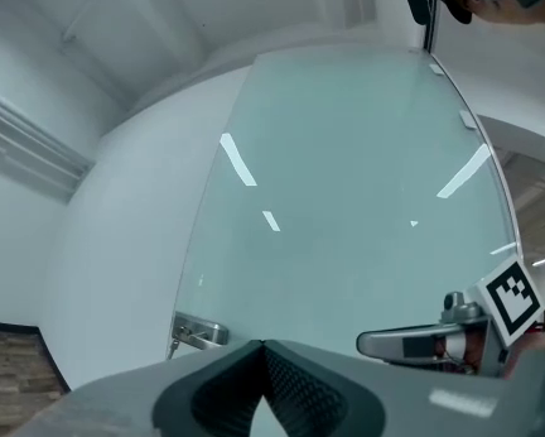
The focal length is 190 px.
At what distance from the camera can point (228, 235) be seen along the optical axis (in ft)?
1.684

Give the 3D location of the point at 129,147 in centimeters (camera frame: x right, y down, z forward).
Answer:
(-107.6, -57.8, 120.7)

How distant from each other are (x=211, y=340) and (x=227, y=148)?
0.609 m

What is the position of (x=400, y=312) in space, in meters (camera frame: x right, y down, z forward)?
(0.274, 0.190, 0.334)

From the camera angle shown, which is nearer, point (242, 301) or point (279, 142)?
point (242, 301)

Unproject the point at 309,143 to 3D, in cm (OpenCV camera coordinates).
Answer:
(11.3, -22.7, 56.3)

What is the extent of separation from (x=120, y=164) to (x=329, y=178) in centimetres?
144.0

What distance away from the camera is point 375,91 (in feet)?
1.928

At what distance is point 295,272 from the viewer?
1.404 ft

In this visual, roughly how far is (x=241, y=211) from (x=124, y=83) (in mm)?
2846

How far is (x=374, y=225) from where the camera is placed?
1.384 feet

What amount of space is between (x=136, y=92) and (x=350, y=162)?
9.659 ft

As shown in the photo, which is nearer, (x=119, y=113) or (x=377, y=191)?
(x=377, y=191)

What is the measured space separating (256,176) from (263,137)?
0.529 ft

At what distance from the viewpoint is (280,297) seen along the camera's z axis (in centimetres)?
41.3

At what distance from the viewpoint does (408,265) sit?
14.46 inches

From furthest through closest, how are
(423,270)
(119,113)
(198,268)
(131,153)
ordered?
(119,113) → (131,153) → (198,268) → (423,270)

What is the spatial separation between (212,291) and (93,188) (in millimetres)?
1599

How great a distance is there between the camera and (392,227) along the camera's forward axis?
408 mm

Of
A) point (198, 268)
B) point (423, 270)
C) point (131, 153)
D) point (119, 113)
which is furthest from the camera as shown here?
point (119, 113)

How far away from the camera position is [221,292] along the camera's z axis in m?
0.454

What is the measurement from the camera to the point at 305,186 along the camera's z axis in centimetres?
50.9
